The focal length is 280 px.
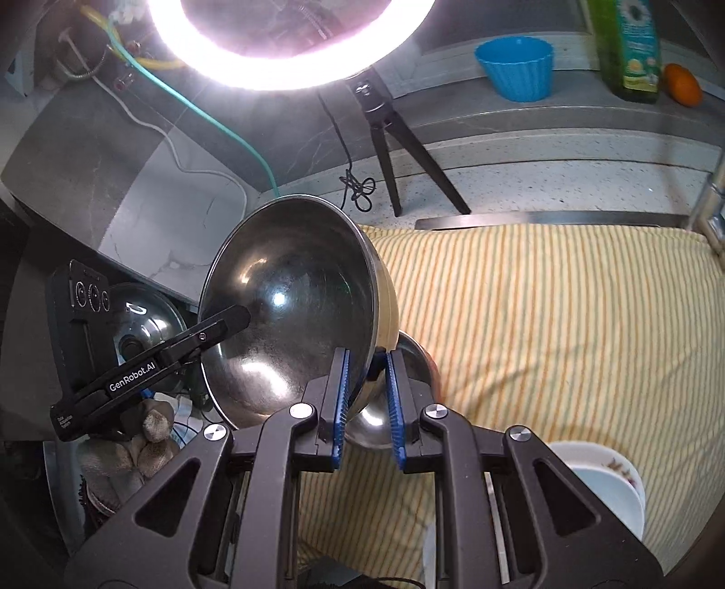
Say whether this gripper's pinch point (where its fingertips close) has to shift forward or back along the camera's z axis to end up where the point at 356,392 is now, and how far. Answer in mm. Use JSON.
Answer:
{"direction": "back", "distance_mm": 22}

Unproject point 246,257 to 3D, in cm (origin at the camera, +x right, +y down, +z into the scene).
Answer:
(-8.5, -2.2, 19.0)

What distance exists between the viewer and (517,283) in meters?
0.248

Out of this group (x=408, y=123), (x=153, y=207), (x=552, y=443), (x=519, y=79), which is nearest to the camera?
(x=552, y=443)

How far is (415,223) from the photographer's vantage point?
15.28 inches

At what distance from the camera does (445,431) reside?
0.069m

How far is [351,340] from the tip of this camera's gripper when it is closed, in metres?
0.027

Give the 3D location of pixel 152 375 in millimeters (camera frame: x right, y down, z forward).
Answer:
(-117, 49, 117)

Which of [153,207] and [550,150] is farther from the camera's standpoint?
[153,207]

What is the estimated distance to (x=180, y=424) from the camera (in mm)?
434

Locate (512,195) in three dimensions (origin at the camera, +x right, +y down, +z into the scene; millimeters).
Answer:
(198, -123, 323)

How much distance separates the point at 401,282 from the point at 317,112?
0.946 ft

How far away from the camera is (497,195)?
0.335 m

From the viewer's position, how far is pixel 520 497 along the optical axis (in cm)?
4.5

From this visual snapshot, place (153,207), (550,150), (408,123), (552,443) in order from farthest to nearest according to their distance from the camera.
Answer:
(153,207) → (408,123) → (550,150) → (552,443)

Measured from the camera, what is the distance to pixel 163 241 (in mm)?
430

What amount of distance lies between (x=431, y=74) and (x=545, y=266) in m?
0.355

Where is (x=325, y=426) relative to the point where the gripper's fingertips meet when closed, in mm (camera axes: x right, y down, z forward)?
(-12, 4, -55)

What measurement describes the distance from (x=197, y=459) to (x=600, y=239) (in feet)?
1.125

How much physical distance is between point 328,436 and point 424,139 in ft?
1.335

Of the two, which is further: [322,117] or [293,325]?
[322,117]

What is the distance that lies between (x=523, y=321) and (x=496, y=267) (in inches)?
2.54

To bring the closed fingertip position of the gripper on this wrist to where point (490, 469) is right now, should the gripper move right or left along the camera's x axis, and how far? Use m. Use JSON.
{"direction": "right", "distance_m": 0.037}

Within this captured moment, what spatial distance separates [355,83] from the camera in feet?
0.743

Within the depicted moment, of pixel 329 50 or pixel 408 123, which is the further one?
pixel 408 123

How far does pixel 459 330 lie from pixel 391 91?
16.15 inches

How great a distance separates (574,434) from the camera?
0.531 feet
